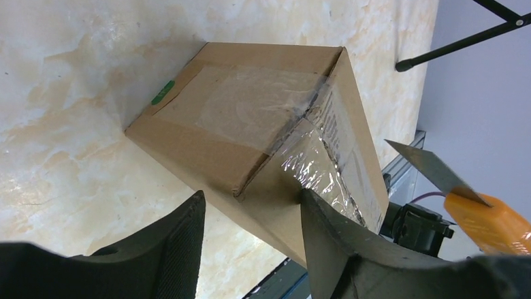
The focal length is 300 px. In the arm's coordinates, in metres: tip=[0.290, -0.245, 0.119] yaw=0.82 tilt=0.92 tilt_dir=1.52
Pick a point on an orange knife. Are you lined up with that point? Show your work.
Orange knife: pixel (501, 232)
Where the gripper would land if lowered straight down: (254, 196)
Error right in the picture ≈ 0.031 m
Error up in the picture ≈ 0.009 m, ignoring height (the point only appears below the landing spot because of the viewpoint)
Picture right, in the arm's axes = (cos(yaw), sin(yaw)) = (cos(0.82), sin(0.82)) = (0.682, 0.731)
Picture up, in the arm's axes = (-sin(yaw), cos(yaw)) = (-0.731, 0.682)
Move = error right · picture right + error up · picture up = 0.031 · (0.682, 0.731) + 0.009 · (-0.731, 0.682) = (0.015, 0.029) m
Goal = tip + move = (0.290, -0.245) + (0.015, 0.029) = (0.305, -0.216) m
Length of the move = √(0.015² + 0.029²) = 0.033 m
Lined up (within 0.02 m)? 0.033 ≥ 0.02, so no
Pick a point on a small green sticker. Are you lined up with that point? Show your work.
Small green sticker: pixel (168, 86)
Where the gripper would land if lowered straight down: (254, 196)
Error right in the picture ≈ 0.012 m, ignoring height (the point only appears left of the landing spot because of the viewpoint)
Error up in the picture ≈ 0.047 m
Picture right, in the arm's axes = (cos(yaw), sin(yaw)) = (cos(0.82), sin(0.82)) = (0.682, 0.731)
Picture up, in the arm's axes = (-sin(yaw), cos(yaw)) = (-0.731, 0.682)
Move = error right · picture right + error up · picture up = 0.012 · (0.682, 0.731) + 0.047 · (-0.731, 0.682) = (-0.026, 0.041) m
Goal = tip + move = (0.290, -0.245) + (-0.026, 0.041) = (0.264, -0.204) m
Length of the move = √((-0.026)² + 0.041²) = 0.049 m
Lined up (within 0.02 m)? 0.049 ≥ 0.02, so no
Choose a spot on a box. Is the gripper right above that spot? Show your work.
Box: pixel (252, 127)
Where the gripper would land if lowered straight down: (254, 196)
Error right in the picture ≈ 0.003 m
Error up in the picture ≈ 0.035 m
Picture right, in the arm's axes = (cos(yaw), sin(yaw)) = (cos(0.82), sin(0.82)) = (0.682, 0.731)
Picture up, in the arm's axes = (-sin(yaw), cos(yaw)) = (-0.731, 0.682)
Move = error right · picture right + error up · picture up = 0.003 · (0.682, 0.731) + 0.035 · (-0.731, 0.682) = (-0.024, 0.026) m
Goal = tip + move = (0.290, -0.245) + (-0.024, 0.026) = (0.266, -0.219) m
Length of the move = √((-0.024)² + 0.026²) = 0.035 m
Lined up (within 0.02 m)? 0.035 ≥ 0.02, so no
